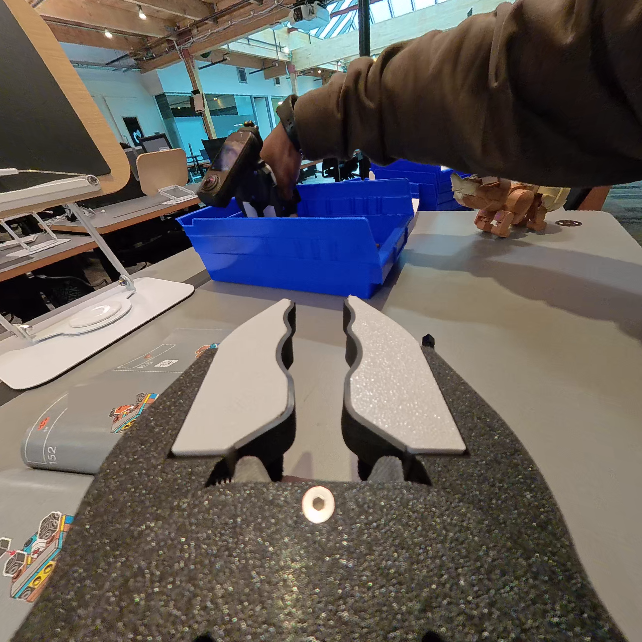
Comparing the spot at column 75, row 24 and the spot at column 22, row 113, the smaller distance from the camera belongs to the spot at column 22, row 113.
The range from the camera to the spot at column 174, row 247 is 2.062 m.
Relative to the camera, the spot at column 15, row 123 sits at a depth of 0.316 m.
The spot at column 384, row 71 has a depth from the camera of 0.305 m.
